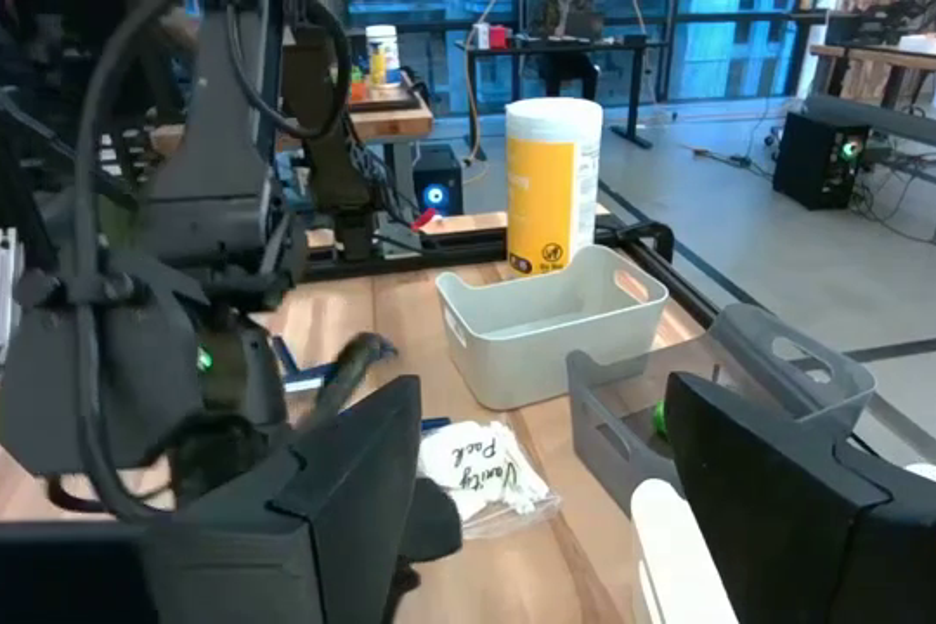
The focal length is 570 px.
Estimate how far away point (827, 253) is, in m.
2.881
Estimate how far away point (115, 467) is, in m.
0.180
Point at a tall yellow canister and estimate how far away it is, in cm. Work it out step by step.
Position in the image: (552, 123)
Edges: (508, 186), (597, 186)
Apparent size = 597 - 508 = 89 px
Actual size ~ 10.0 cm
Distance from the camera = focal length * actual size / apparent size = 570 * 10.0 / 89 = 64.0 cm
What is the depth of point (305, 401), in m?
0.514
